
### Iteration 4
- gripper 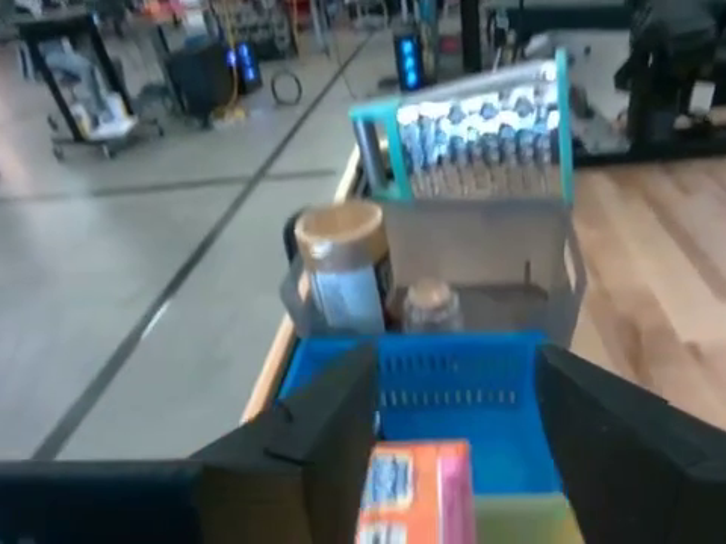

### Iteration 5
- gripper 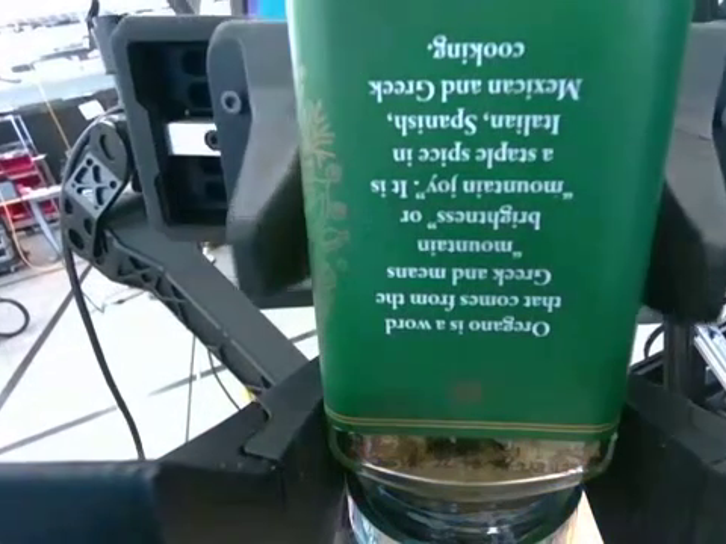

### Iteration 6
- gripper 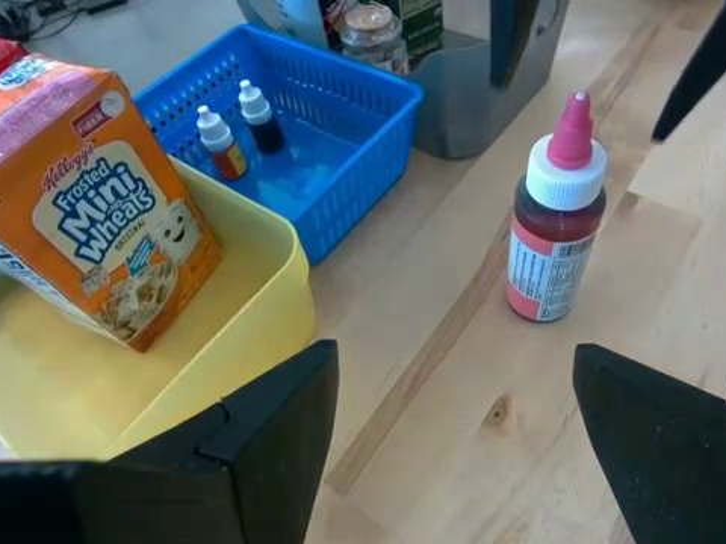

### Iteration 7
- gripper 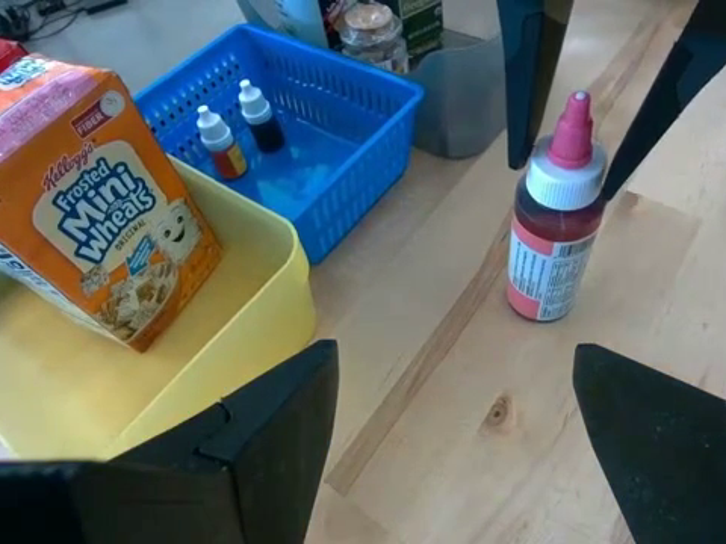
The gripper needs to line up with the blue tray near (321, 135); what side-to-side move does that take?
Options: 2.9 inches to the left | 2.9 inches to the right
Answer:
2.9 inches to the left
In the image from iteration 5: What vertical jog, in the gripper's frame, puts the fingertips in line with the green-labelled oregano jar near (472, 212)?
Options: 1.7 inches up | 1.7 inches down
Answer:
1.7 inches up
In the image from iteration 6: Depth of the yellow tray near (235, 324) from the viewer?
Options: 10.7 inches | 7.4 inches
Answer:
7.4 inches
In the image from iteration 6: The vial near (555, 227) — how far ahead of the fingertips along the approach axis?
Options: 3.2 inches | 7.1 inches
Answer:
3.2 inches
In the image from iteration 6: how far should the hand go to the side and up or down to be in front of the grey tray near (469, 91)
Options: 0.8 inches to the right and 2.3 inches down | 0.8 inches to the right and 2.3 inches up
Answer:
0.8 inches to the right and 2.3 inches up
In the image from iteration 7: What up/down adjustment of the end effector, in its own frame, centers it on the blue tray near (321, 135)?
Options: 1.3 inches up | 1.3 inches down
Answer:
1.3 inches up
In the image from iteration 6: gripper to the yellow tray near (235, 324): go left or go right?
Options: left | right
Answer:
left
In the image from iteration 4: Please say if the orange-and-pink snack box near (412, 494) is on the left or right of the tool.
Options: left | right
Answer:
left
